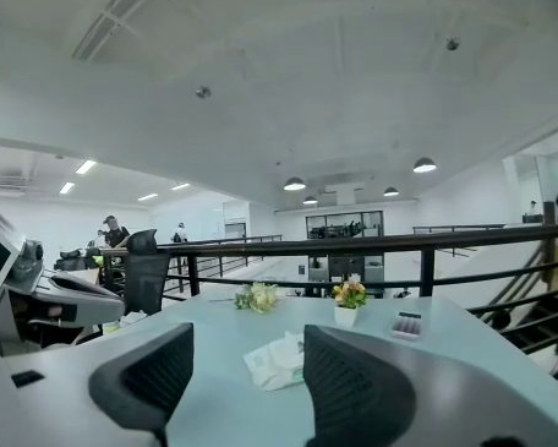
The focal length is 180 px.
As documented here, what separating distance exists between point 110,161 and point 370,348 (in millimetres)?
3130

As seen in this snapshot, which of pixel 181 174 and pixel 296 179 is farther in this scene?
pixel 296 179

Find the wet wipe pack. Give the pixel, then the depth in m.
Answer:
[277,360], 0.320 m

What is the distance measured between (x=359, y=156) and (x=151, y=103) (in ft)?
16.011

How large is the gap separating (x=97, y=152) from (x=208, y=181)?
233.9cm

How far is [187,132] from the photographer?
277.1cm

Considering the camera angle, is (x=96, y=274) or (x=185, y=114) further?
(x=185, y=114)

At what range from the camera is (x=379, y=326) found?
1.648ft

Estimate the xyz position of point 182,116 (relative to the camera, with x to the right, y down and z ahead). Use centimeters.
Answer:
(-148.8, -176.7, 253.2)

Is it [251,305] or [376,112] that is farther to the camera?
[376,112]

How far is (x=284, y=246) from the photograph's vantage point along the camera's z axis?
95.8cm

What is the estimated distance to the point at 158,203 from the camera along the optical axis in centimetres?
583.4

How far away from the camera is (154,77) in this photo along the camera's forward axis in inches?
71.17

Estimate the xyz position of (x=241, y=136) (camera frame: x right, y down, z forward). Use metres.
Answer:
(-0.750, -1.866, 3.714)

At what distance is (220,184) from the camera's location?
4233mm

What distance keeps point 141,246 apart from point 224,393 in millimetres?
1205

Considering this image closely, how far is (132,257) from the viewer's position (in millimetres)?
1109

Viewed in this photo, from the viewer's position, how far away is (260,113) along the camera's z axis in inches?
124.24
